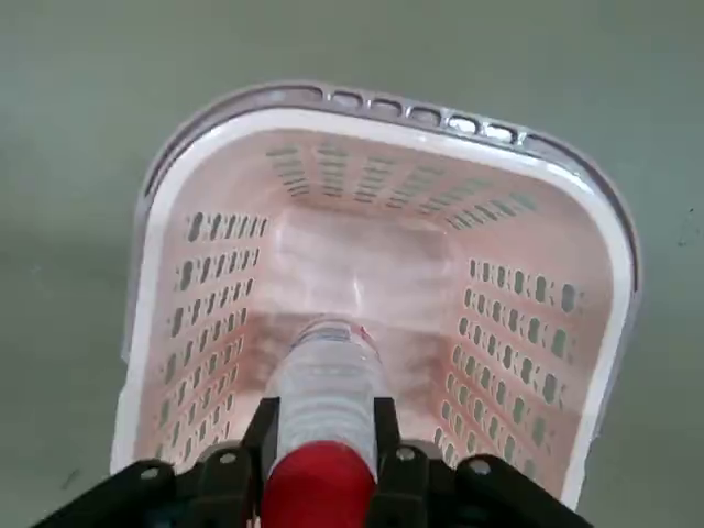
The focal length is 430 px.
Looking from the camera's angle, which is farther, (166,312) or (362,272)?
(362,272)

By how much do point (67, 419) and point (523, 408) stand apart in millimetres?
340

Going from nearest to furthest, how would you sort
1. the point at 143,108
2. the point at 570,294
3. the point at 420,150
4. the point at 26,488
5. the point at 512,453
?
the point at 420,150 < the point at 570,294 < the point at 512,453 < the point at 143,108 < the point at 26,488

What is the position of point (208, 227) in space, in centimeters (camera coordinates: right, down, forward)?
(-7.1, -1.9, 20.9)

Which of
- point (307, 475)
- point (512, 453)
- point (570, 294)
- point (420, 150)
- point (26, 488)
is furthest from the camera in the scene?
point (26, 488)

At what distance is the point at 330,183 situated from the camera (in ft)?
0.848

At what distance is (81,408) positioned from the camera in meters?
0.336

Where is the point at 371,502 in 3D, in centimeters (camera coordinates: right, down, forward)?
(0.4, 4.7, 8.4)

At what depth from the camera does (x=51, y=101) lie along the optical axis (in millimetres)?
310

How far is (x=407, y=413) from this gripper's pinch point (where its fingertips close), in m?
0.205

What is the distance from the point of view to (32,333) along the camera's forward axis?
0.328 m

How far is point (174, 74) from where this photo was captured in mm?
311

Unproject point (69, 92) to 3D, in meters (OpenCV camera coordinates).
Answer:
(-0.208, -0.127, 0.310)

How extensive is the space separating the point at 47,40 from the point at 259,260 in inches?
8.66

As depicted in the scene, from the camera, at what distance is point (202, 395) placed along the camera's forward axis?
0.840 ft

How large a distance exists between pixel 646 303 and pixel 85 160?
453 millimetres

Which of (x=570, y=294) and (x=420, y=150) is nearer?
(x=420, y=150)

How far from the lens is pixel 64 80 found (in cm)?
30.9

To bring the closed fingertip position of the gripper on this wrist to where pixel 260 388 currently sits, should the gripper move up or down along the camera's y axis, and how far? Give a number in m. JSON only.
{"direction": "down", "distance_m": 0.043}

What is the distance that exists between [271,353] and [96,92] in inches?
9.20

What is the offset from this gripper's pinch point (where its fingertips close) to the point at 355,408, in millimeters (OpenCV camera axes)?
(9, -9, -19)

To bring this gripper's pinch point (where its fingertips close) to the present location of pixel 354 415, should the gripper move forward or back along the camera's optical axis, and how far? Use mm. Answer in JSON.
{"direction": "back", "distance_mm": 22}

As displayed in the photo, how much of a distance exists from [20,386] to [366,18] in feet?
1.277

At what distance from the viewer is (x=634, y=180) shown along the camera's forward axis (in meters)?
0.333

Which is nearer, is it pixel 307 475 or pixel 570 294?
pixel 307 475

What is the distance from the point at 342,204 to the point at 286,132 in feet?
0.456

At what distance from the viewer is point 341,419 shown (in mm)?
129
